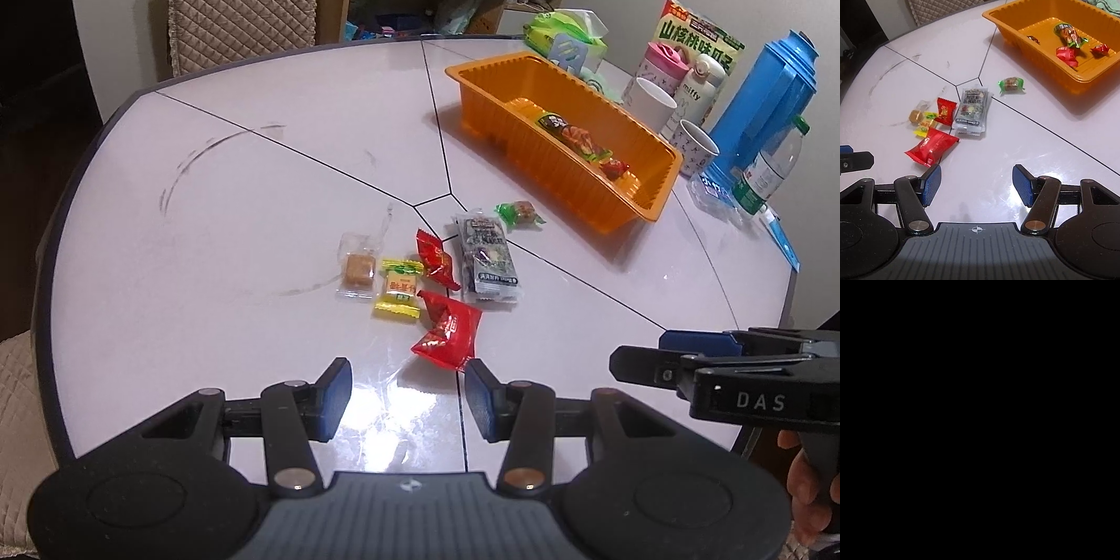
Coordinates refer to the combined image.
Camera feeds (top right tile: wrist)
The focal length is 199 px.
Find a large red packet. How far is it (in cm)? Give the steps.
Location: (931, 147)
Edge pixels: (916, 162), (946, 133)
Apparent size = √((946 − 916)² + (162 − 133)²) = 42 px
Actual size ≈ 5.9 cm
Distance = focal length × actual size / apparent size = 199 × 5.9 / 42 = 28.0 cm
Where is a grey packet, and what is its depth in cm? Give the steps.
Location: (972, 111)
Edge pixels: (958, 107), (987, 113)
Apparent size = √((987 − 958)² + (113 − 107)²) = 30 px
Actual size ≈ 4.4 cm
Distance = focal length × actual size / apparent size = 199 × 4.4 / 30 = 29.2 cm
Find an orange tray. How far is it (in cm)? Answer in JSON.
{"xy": [990, 14], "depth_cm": 37.6}
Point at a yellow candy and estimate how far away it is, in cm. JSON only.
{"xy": [924, 125], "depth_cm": 31.1}
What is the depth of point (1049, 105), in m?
0.29
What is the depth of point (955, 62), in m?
0.41
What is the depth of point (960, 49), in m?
0.43
